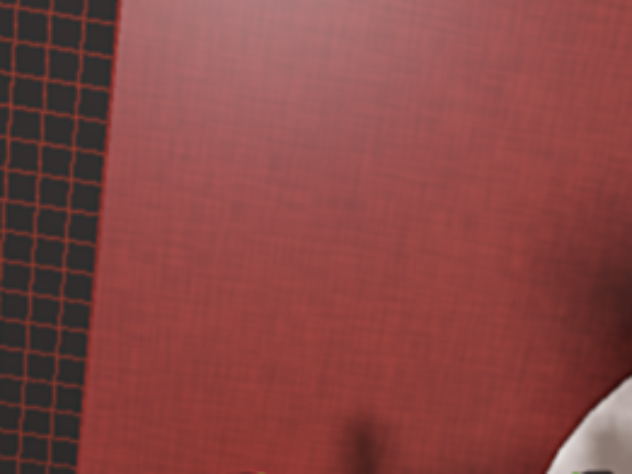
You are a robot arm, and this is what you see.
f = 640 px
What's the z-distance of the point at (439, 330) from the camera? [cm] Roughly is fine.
~20cm

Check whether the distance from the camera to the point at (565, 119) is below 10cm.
No

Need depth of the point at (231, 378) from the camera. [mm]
~215mm

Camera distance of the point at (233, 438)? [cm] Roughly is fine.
~22cm

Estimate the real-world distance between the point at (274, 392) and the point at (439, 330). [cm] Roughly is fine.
~6cm

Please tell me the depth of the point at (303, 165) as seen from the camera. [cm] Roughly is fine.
~19cm

